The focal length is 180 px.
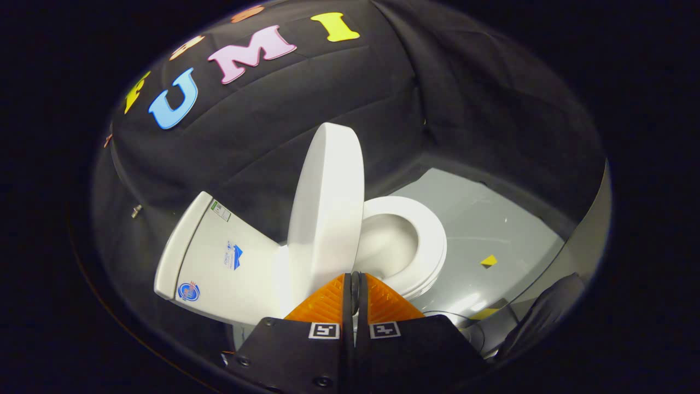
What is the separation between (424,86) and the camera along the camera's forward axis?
69.7cm

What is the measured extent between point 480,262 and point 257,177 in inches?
42.15

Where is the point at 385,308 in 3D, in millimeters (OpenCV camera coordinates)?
(18, 70, 87)

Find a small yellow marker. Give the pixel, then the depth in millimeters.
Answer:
(489, 261), 540 millimeters

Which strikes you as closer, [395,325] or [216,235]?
[395,325]

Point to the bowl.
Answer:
(385, 241)

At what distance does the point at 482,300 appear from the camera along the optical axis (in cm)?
44.3

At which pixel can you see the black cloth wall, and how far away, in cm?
(355, 93), 65.9 cm

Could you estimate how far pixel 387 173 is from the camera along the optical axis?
3.330 ft

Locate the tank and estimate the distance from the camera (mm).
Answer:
(219, 257), 287 mm

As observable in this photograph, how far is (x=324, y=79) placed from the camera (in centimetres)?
57.0

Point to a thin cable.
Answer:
(483,332)

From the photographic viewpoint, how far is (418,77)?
675 mm

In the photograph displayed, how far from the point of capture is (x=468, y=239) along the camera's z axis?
25.69 inches

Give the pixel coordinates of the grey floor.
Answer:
[492, 213]

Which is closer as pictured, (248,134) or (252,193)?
(248,134)

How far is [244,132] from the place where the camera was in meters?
0.596

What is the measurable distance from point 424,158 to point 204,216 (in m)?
1.164

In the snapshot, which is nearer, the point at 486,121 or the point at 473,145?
the point at 486,121

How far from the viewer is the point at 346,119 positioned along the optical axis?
730 mm

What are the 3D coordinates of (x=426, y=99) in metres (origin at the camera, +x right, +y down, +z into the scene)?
(0.398, -0.658, 0.766)

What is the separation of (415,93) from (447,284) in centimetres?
105.3

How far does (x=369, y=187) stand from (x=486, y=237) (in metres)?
0.697
